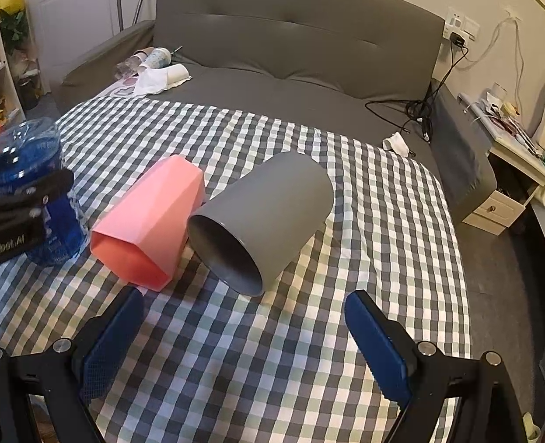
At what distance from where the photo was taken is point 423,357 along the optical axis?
0.067 metres

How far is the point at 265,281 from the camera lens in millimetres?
160

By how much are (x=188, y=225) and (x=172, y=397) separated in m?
0.119

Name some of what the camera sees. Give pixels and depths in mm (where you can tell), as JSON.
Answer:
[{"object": "grey sofa", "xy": [289, 53], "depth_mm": 869}, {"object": "pink faceted cup", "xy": [149, 219], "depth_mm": 155}, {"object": "bedside cabinet", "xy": [508, 175]}, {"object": "grey-and-white checked cloth", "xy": [267, 359], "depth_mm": 169}, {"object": "grey cup", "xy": [263, 219], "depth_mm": 160}]

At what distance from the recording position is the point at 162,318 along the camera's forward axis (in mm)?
174

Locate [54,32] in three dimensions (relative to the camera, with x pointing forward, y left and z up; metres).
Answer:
(0.923, 1.302, 1.177)

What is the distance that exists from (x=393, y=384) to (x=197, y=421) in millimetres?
131

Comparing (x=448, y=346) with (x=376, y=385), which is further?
(x=448, y=346)

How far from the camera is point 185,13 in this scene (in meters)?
0.805

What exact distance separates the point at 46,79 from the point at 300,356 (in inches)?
86.44

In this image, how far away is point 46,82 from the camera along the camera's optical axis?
4.007 feet

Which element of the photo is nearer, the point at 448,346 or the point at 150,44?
the point at 448,346

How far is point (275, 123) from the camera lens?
0.340 m

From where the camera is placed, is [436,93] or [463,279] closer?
[463,279]

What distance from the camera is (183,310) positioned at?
18.0cm

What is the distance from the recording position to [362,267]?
223 mm

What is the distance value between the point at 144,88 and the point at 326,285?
2.815 ft

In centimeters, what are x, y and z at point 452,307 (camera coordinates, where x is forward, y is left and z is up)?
(21.3, -17.9, -8.4)
